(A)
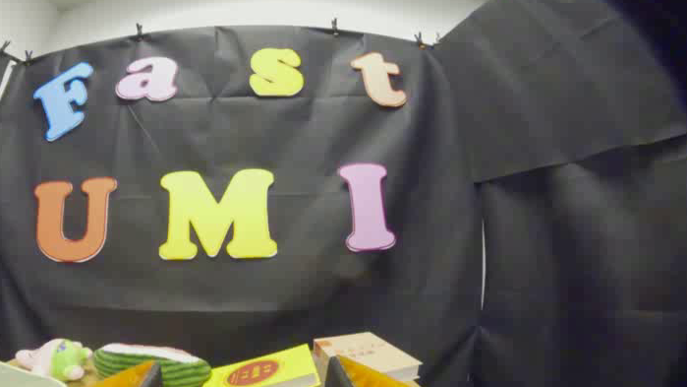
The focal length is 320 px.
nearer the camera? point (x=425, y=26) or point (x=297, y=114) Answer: Looks like point (x=297, y=114).
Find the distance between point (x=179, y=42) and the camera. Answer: I'd say 94.9 centimetres.
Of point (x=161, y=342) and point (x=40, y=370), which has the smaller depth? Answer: Going with point (x=40, y=370).
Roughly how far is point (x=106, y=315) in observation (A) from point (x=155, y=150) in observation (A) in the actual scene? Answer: 61.2 centimetres or so.
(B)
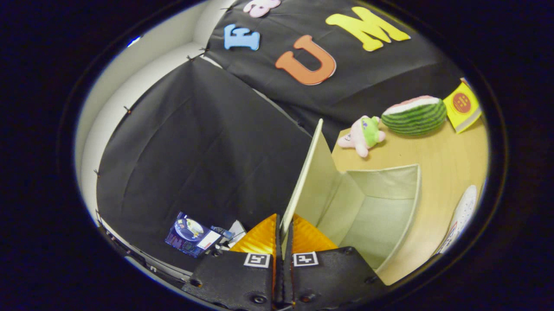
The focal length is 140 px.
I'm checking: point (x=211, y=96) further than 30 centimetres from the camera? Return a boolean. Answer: true
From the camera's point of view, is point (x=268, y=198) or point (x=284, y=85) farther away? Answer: Probably point (x=268, y=198).
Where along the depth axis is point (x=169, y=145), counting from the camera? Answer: Roughly 65.8 centimetres.
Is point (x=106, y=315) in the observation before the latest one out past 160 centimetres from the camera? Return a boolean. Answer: false
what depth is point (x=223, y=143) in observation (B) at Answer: It's roughly 79.4 centimetres from the lens.
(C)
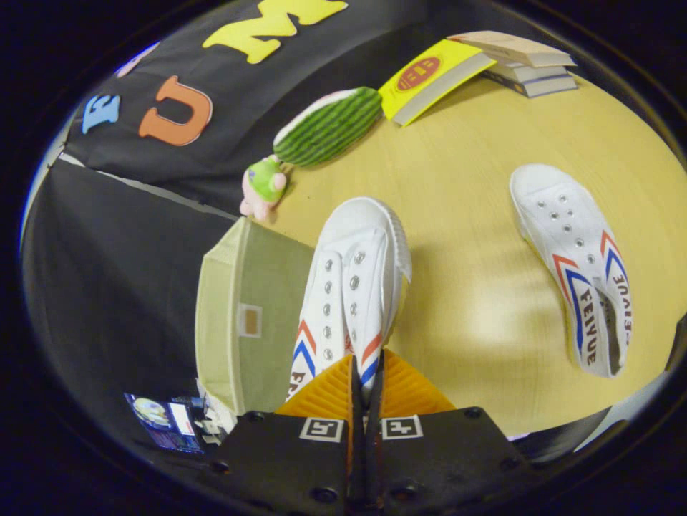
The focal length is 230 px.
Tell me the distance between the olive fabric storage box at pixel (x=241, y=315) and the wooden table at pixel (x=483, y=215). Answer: The distance is about 31.9 centimetres.
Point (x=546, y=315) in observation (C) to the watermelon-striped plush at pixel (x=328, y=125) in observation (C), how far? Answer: It comes to 50.9 centimetres.
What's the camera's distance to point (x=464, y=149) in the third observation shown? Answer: It's 27.9 centimetres away.
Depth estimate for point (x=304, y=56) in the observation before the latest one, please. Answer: It's roughly 51.8 centimetres from the lens.
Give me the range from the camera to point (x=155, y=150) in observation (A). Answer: Maybe 83.7 centimetres.
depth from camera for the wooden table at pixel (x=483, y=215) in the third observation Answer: About 24.0 centimetres.
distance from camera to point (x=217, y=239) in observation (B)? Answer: Depth: 68.0 centimetres.
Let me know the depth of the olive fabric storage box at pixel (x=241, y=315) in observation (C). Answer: The depth is 23.7 centimetres.
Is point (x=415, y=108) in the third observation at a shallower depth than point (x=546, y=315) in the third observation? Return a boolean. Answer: false
